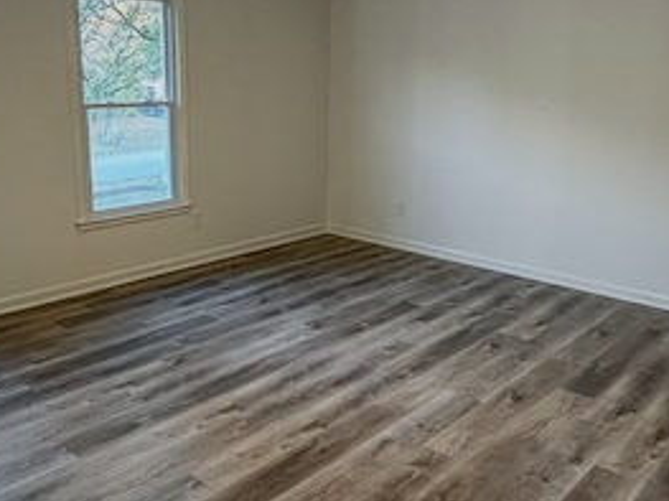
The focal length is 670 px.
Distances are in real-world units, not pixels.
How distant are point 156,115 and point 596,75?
317cm

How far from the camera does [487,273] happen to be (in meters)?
5.37

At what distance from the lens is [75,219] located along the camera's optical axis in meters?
4.55

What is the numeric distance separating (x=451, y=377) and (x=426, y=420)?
1.60ft

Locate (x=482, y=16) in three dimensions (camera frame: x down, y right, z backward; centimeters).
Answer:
(-180, 111, -511)

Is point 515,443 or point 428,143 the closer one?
point 515,443

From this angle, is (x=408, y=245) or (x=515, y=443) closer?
(x=515, y=443)

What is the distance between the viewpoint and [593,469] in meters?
2.81

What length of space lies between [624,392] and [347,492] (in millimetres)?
1649

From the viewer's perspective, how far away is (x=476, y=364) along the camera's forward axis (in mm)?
3726

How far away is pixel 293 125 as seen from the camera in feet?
19.5

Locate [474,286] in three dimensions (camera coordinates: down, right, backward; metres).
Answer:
(0.25, 1.01, -5.05)

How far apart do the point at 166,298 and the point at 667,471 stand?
123 inches

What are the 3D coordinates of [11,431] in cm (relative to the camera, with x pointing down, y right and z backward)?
(79, -143, -289)

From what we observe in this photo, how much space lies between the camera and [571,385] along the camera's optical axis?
11.6 feet

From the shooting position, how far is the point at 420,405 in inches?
129

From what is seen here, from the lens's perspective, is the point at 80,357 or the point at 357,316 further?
the point at 357,316

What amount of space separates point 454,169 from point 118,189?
8.83 ft

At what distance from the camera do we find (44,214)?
4377 millimetres

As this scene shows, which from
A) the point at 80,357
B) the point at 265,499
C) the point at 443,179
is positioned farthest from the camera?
the point at 443,179

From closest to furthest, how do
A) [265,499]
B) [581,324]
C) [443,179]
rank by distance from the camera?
1. [265,499]
2. [581,324]
3. [443,179]

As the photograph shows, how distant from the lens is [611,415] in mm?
3239

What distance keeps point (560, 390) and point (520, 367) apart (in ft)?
0.94
